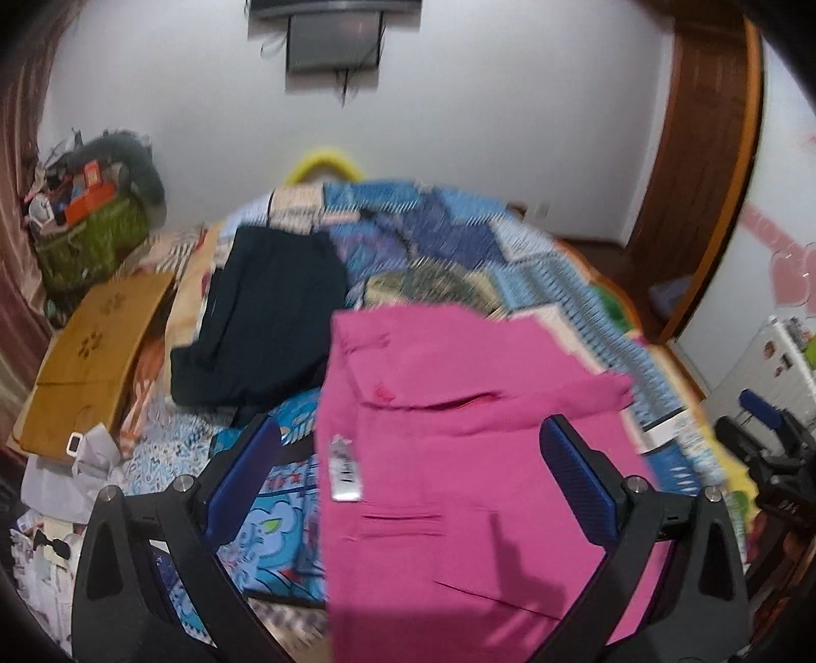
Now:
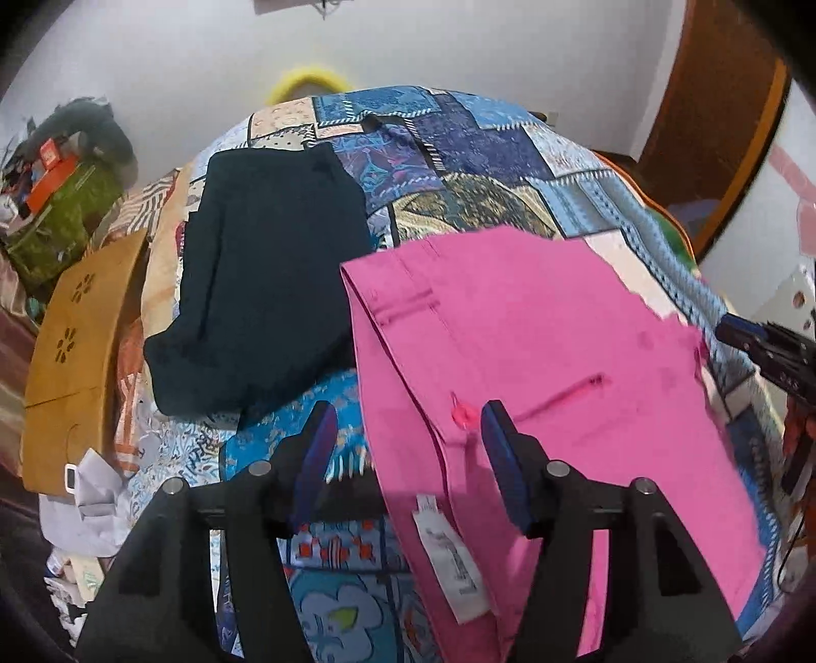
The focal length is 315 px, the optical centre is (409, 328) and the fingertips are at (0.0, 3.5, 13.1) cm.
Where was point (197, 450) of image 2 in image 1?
[195, 434]
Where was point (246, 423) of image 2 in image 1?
[237, 422]
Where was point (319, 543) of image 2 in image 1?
[268, 479]
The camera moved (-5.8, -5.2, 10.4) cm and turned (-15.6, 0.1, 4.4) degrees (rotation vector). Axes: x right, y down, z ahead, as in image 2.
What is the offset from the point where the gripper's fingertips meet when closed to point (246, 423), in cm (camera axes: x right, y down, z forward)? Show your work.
In image 1: (237, 422)
Lens distortion: too large to triangulate
Depth by eye ≈ 28.0 cm
Right of the camera ≈ -16.7 cm
Down from the camera ≈ 9.7 cm
From the fingertips = (right, down, depth) - fingertips = (-16.7, 9.7, 28.0) - (0.0, 3.5, 13.1) = (-16.7, 6.2, 14.9) cm
Between the fingers? no
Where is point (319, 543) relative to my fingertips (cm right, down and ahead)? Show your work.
In image 1: (268, 479)
Lens distortion: too large to triangulate
Depth by eye ≈ 14.1 cm
Right of the camera ≈ -5.1 cm
Down from the camera ≈ 12.1 cm
From the fingertips = (right, down, depth) - fingertips = (-5.1, 12.1, 14.1) - (0.0, 3.5, 13.1) = (-5.1, 8.6, 1.0) cm
Between the fingers? no
